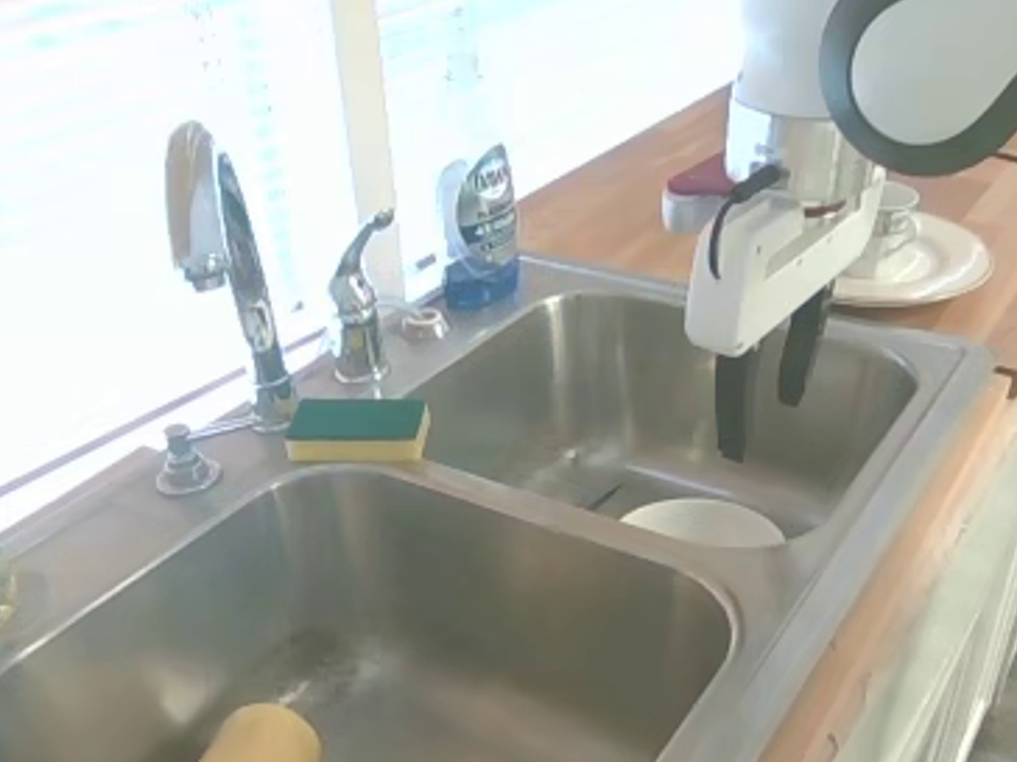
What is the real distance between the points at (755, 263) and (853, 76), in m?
0.131
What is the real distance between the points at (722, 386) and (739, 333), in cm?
7.6
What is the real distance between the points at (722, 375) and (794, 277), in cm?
7.4
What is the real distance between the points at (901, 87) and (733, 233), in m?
0.136
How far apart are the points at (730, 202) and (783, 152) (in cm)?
5.1
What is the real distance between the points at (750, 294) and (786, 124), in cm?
9.4
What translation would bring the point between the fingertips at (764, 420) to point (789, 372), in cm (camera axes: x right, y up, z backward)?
2.1, 3.5, -1.8
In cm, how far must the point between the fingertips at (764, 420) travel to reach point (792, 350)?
5.4
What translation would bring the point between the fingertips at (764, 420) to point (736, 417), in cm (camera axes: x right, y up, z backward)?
-2.8, -0.1, 5.2
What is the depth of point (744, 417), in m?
0.704
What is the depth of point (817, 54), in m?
0.587
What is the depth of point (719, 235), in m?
0.599
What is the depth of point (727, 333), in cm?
62.5
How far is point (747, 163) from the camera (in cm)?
63.5
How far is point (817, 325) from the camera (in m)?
0.751
